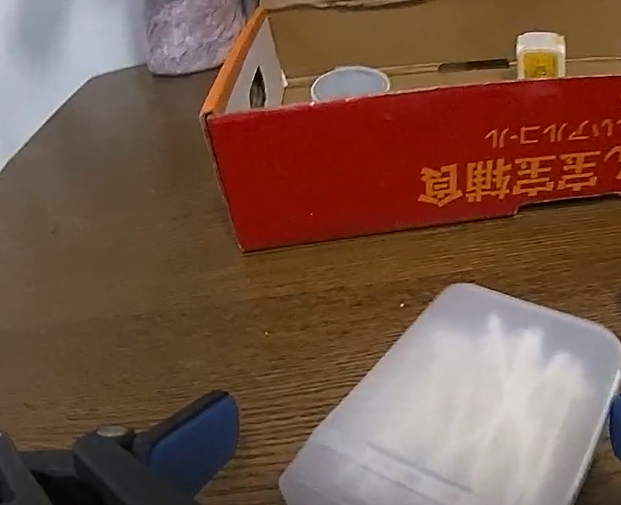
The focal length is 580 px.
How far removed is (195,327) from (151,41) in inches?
15.80

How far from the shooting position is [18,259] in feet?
1.04

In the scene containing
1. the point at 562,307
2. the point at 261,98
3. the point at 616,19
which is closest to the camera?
the point at 562,307

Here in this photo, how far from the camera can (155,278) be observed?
275 mm

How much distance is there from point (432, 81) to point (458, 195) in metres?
0.20

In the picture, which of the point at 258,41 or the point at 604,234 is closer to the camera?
the point at 604,234

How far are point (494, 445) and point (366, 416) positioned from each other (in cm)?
3.0

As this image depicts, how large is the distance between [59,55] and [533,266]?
638mm

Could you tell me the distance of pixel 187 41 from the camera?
529mm

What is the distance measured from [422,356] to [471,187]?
12.9cm

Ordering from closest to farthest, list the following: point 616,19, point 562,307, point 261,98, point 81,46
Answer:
point 562,307
point 261,98
point 616,19
point 81,46

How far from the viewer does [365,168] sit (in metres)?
0.25

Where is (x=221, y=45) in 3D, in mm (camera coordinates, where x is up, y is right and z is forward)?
(199, -92, 542)

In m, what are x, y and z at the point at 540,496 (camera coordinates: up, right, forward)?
(-0.051, 0.046, 0.107)

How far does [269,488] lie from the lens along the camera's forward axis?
0.17 meters

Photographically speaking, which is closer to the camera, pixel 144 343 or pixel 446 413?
pixel 446 413

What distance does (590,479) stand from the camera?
148 millimetres

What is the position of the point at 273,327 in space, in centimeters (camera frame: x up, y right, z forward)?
(-3.0, -1.5, 23.2)

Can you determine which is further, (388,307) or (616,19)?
(616,19)

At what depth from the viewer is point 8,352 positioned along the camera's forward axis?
0.818ft

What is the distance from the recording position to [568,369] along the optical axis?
0.13 m

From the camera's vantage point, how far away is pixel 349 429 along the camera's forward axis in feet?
0.43

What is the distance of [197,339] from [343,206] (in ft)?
0.28
